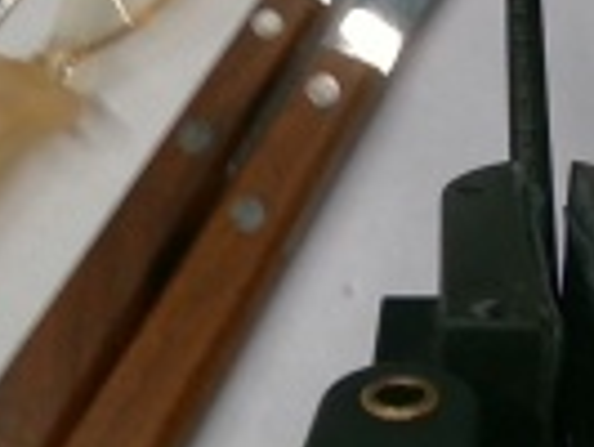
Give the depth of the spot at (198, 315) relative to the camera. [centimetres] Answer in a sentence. The spot at (198, 315) lies at roughly 16.3 centimeters from the camera.
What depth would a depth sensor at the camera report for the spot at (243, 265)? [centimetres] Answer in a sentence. Looking through the camera, the spot at (243, 265) is about 16.5 centimeters away.
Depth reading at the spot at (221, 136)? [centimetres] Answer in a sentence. Relative to the camera, the spot at (221, 136) sits at a depth of 17.7 centimeters.
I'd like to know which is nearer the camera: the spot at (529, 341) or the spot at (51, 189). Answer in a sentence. In the depth comparison of the spot at (529, 341) and the spot at (51, 189), the closer one is the spot at (529, 341).
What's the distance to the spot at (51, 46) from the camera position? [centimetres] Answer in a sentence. Measured from the camera, the spot at (51, 46) is 20.1 centimeters away.
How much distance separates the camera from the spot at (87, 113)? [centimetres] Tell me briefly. The depth at the spot at (87, 113) is 19.8 centimeters.
